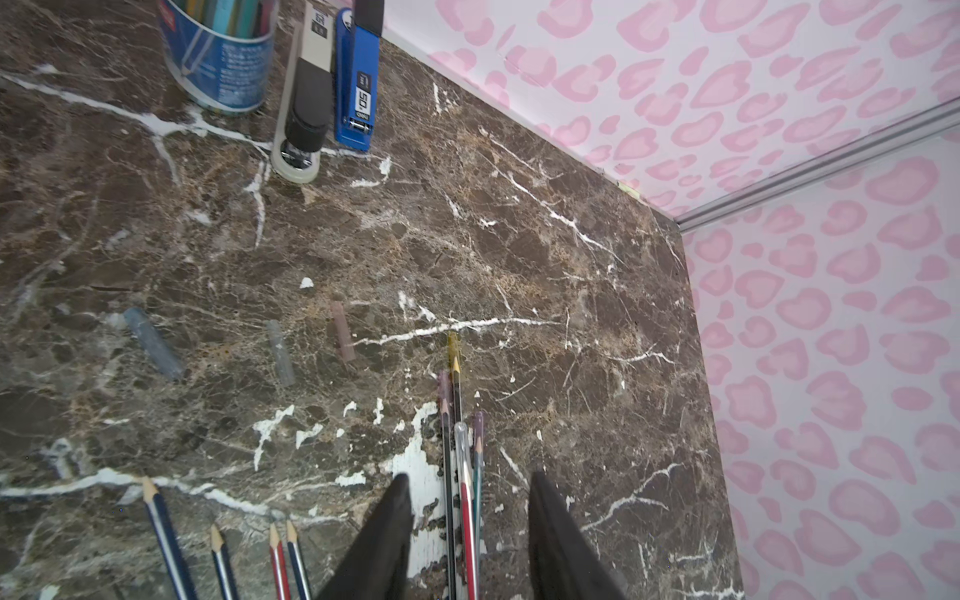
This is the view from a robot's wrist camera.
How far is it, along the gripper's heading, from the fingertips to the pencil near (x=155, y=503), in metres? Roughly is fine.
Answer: 0.06 m
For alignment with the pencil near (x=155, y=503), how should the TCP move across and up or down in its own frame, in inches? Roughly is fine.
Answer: left by 7 in, down by 4 in
